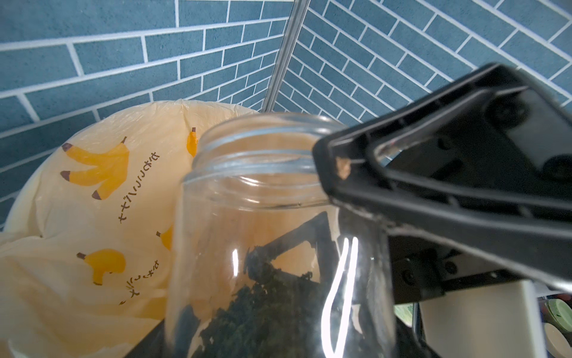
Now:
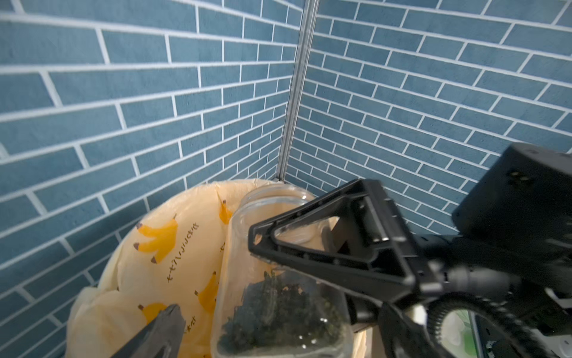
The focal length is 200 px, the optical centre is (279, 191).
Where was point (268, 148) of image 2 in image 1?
[257, 76]
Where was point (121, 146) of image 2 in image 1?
[48, 20]
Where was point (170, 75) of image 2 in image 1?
out of view
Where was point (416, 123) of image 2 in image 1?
[425, 80]
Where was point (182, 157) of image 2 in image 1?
[148, 62]
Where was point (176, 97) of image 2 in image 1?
out of view
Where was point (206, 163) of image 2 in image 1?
[179, 78]
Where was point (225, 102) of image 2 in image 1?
out of view
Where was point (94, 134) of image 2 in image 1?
out of view
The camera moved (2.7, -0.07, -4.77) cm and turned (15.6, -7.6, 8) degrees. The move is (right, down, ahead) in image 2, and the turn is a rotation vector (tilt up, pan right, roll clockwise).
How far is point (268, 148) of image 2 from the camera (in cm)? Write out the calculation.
Same point in image 1: (257, 76)
Lens distortion: small, but non-square pixels can throw off triangulation
Depth ≈ 78.3 cm
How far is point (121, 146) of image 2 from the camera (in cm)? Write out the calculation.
Same point in image 1: (48, 20)
Lens distortion: small, but non-square pixels can throw off triangulation
Depth ≈ 32.1 cm
